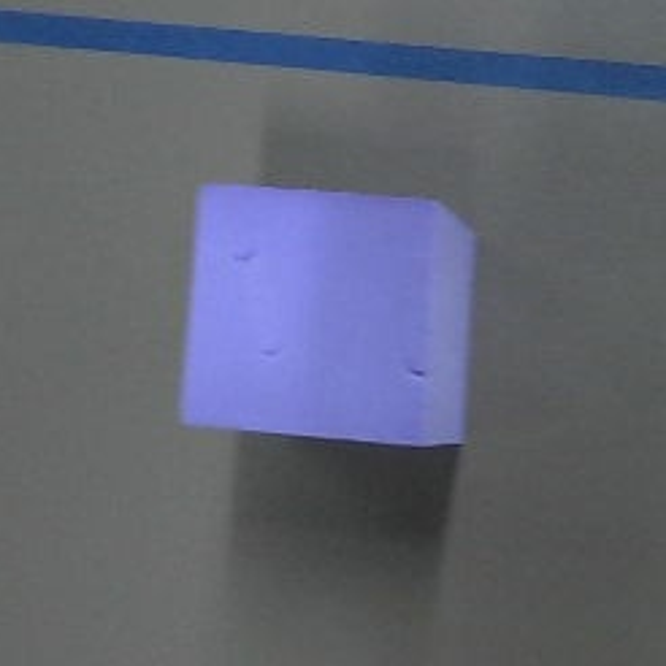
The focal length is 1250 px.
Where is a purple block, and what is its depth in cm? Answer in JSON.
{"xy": [326, 328], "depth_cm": 30.5}
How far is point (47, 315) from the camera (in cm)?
37.8
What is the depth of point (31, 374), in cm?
37.7
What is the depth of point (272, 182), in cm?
37.2
